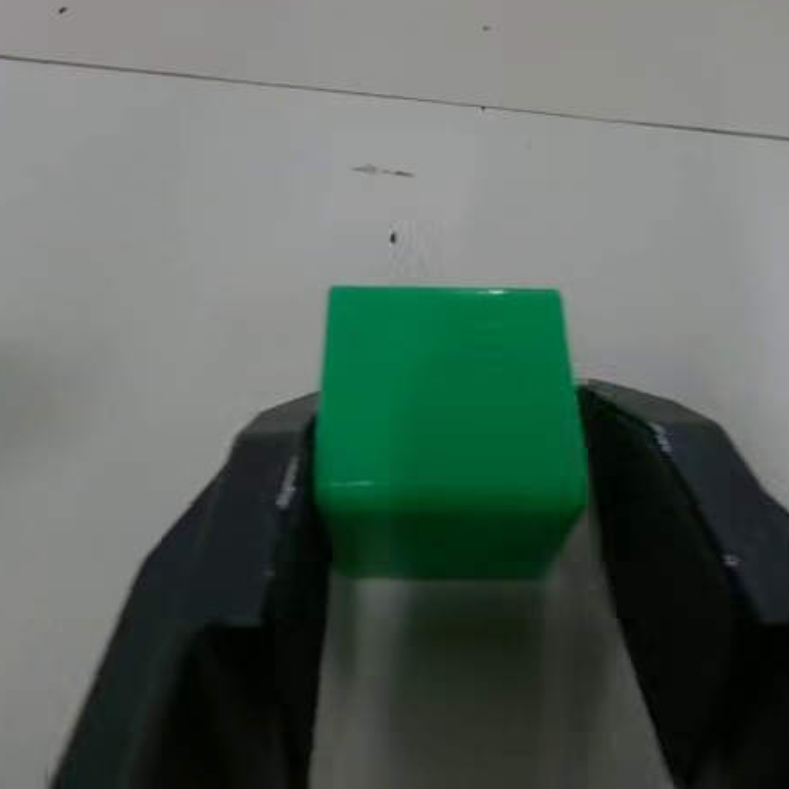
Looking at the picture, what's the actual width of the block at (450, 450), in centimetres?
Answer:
2.8
